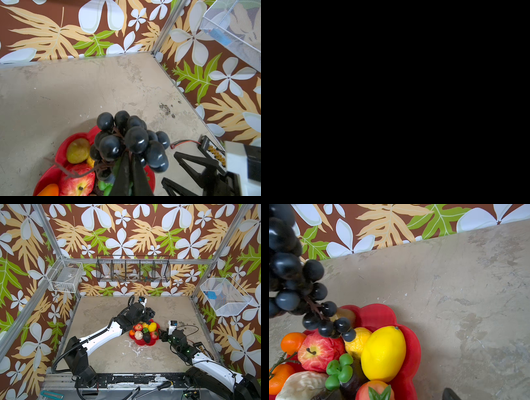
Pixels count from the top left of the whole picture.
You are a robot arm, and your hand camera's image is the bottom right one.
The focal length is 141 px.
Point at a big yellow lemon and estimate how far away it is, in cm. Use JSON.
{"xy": [383, 352], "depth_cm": 19.2}
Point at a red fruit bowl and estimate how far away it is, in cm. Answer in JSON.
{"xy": [409, 388], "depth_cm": 17.5}
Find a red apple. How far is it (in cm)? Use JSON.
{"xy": [318, 352], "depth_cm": 22.5}
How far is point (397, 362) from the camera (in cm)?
19.7
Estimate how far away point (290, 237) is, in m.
0.09
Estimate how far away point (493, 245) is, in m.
0.35
